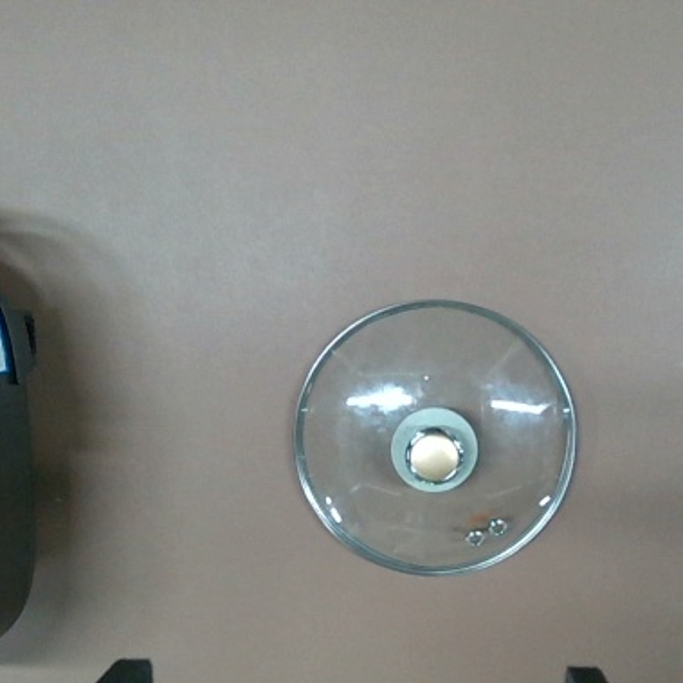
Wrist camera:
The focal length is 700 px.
Ignore everything else; how wide is the lid near (x=437, y=418), in centimetres? Format: JSON
Answer: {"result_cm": 24.0}
Estimate the camera's range to the lid near (x=437, y=418). In centimetres, please. Format: JSON
Answer: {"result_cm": 56.0}
